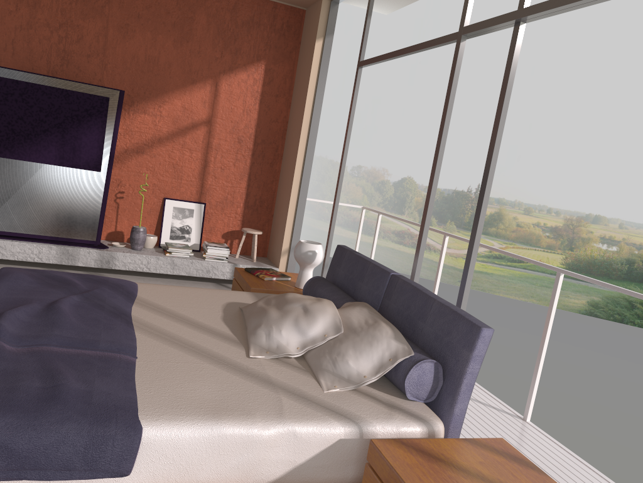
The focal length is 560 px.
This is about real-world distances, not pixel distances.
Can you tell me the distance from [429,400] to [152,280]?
411cm

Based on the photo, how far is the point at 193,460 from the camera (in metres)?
1.83

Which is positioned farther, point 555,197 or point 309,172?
point 555,197

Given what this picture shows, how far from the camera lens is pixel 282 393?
7.12ft

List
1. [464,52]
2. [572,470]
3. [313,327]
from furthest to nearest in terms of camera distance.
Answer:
1. [464,52]
2. [572,470]
3. [313,327]

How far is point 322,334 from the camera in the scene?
2599 mm

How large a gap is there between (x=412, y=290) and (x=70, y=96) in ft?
13.7

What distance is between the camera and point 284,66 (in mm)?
6332

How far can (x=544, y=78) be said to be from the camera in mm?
20567

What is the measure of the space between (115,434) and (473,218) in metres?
21.2

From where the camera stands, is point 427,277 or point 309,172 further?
point 427,277

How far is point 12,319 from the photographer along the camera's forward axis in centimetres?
230

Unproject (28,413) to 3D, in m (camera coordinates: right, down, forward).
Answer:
(-0.88, 0.51, 1.67)

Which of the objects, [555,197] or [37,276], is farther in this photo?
[555,197]

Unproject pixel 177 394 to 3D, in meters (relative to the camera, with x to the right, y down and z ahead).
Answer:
(-0.52, 0.55, 2.01)

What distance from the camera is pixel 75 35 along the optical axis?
5603mm

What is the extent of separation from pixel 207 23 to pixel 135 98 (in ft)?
3.66

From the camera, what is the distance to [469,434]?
3255 mm

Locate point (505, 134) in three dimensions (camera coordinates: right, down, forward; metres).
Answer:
(6.98, -4.07, 21.17)

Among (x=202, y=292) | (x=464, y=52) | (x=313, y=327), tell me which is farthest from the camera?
(x=464, y=52)

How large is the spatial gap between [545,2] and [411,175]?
20018mm

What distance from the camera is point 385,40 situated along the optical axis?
2249cm

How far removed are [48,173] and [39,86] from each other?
2.67 feet
